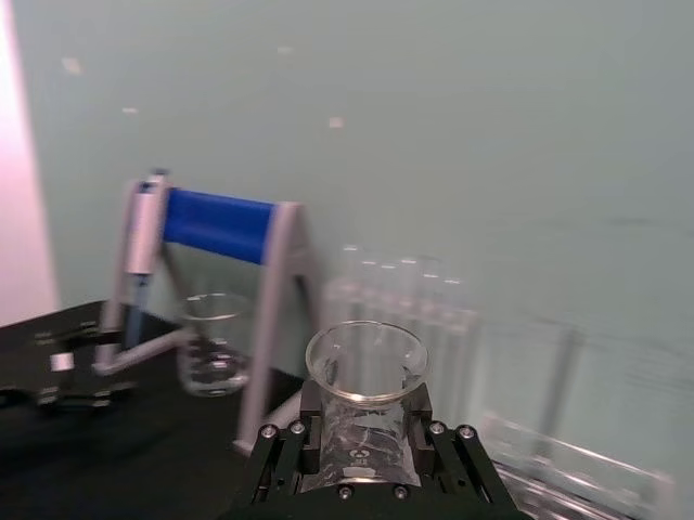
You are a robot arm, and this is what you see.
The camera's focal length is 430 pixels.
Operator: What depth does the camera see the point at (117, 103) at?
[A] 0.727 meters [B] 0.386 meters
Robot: [A]
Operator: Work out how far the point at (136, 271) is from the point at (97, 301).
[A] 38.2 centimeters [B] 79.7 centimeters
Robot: [A]
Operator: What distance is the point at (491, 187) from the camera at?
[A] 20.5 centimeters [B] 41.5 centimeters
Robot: [B]
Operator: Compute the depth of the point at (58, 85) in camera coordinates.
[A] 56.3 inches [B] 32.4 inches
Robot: [B]
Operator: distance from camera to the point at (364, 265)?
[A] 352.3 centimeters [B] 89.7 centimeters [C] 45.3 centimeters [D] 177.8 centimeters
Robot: [C]
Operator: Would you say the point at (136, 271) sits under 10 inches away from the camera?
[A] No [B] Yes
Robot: [A]
